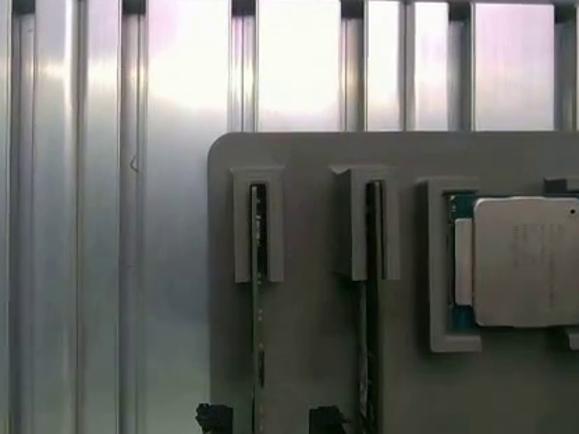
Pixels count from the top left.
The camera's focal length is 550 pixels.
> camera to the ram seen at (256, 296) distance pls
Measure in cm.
~16.8 centimetres
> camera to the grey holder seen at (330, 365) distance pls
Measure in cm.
~19.2 centimetres
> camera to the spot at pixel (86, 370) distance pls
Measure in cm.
~19.2 centimetres
